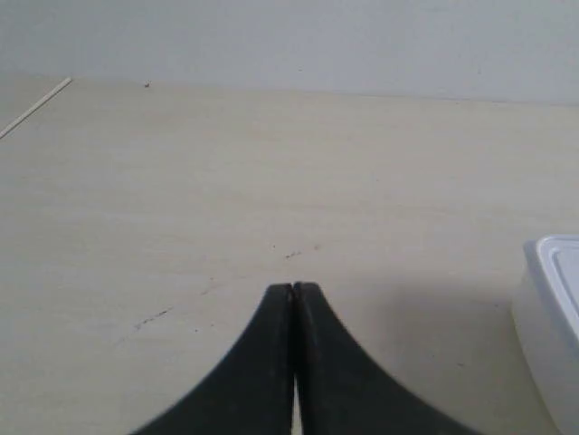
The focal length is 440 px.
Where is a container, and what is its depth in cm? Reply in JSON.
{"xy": [552, 317], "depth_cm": 26.2}
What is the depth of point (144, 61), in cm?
66.6
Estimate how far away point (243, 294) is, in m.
0.345
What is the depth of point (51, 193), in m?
0.445
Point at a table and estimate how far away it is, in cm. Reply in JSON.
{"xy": [227, 181], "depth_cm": 47.2}
